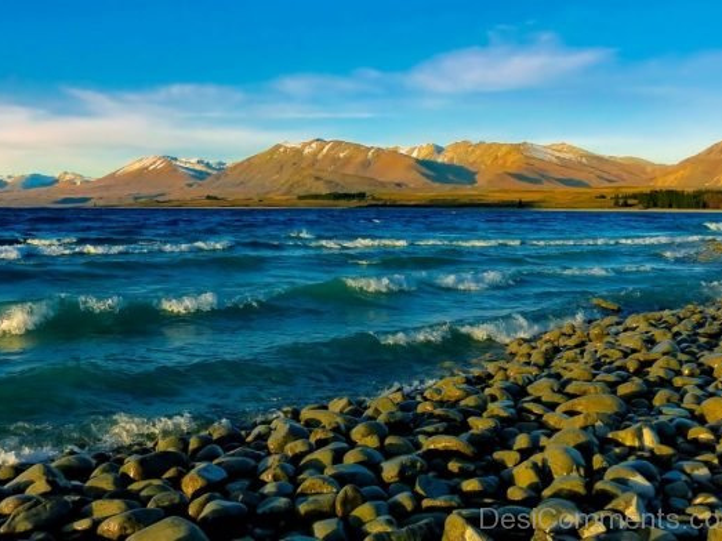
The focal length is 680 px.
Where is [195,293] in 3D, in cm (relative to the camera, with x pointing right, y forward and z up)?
(-442, 1806, -61)

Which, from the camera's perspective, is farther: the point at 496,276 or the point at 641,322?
the point at 496,276

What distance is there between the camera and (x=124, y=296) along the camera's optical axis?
17.8 m

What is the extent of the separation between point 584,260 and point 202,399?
29.1 m

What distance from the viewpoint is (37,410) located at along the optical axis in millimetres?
9116

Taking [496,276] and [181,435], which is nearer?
[181,435]

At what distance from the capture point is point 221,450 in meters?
7.24

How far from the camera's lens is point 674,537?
15.8ft

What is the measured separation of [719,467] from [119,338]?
11.2m

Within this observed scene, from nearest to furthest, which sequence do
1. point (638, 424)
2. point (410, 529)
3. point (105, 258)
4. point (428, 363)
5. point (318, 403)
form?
point (410, 529) < point (638, 424) < point (318, 403) < point (428, 363) < point (105, 258)

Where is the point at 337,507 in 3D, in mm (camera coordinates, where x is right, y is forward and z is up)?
(-186, 5383, -1870)

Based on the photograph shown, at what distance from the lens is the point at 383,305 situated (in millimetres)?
19185

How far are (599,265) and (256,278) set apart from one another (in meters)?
16.9

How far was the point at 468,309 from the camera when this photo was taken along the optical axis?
1873cm

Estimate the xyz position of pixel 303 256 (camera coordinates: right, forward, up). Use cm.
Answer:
(-289, 3393, 72)

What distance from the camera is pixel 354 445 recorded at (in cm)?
727

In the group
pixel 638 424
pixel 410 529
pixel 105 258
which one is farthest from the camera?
pixel 105 258

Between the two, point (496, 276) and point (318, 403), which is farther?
point (496, 276)

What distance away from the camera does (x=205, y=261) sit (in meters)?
29.3

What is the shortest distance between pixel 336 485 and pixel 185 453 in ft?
7.04

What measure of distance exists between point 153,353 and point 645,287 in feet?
57.0

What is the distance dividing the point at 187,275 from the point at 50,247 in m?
14.4

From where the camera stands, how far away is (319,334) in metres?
14.8
